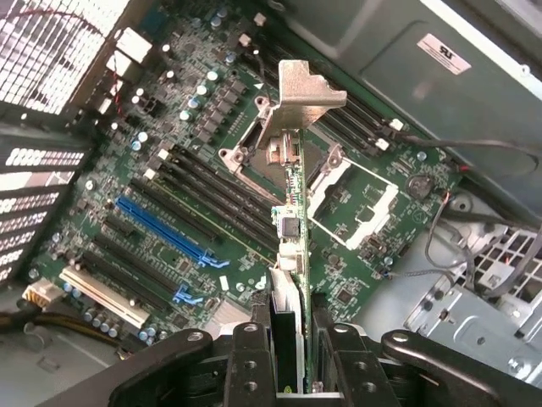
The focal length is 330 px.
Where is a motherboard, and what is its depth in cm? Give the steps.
Position in the image: (161, 248)
Endpoints: (118, 335), (329, 63)
Span in pixels = √((329 - 118)² + (335 - 63)²) = 344 px
Real span ≈ 31.6 cm
Distance = focal length × real span / span in pixels = 330 × 31.6 / 344 = 30.3 cm
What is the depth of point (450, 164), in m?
0.298
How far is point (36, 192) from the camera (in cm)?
25.4
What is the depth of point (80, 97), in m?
0.264
